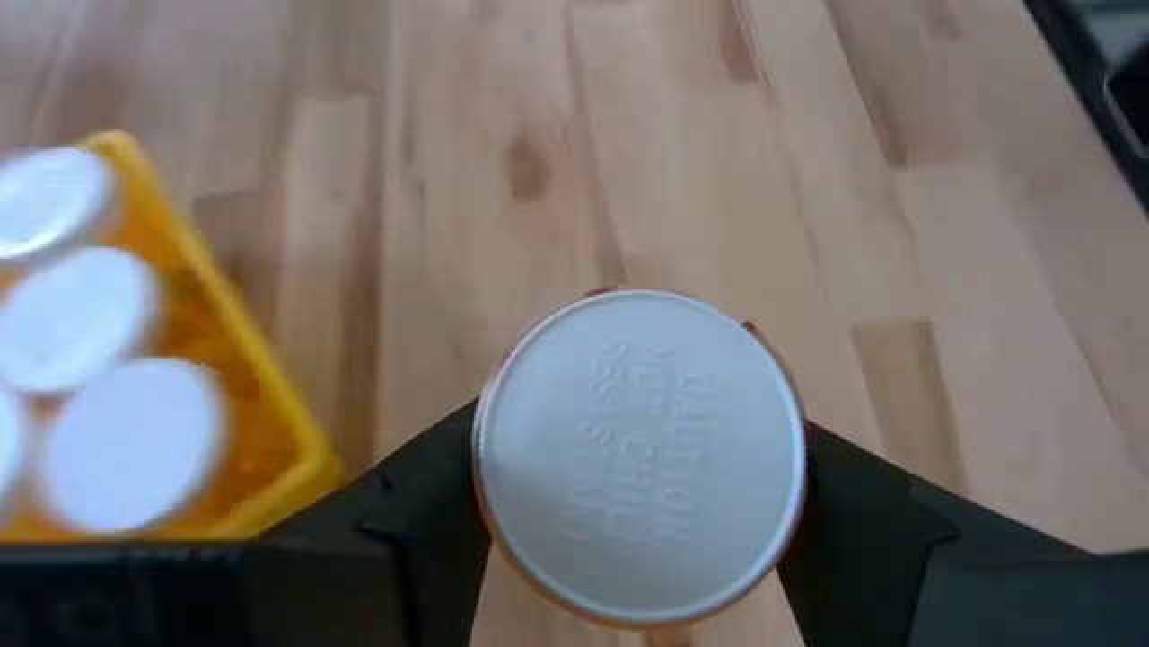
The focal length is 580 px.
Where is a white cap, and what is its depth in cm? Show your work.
Location: (640, 446)
Edge pixels: (476, 458), (803, 458)
Size in pixels = 803 - 476 = 327 px
Actual size ≈ 4.3 cm
Distance from the camera = focal length × actual size / size in pixels = 580 × 4.3 / 327 = 7.6 cm
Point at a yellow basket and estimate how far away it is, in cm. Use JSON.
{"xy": [277, 475], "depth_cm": 15.3}
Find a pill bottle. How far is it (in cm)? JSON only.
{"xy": [81, 304], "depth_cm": 15.9}
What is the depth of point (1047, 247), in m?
0.225
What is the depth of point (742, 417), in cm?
7.7
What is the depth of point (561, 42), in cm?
28.2
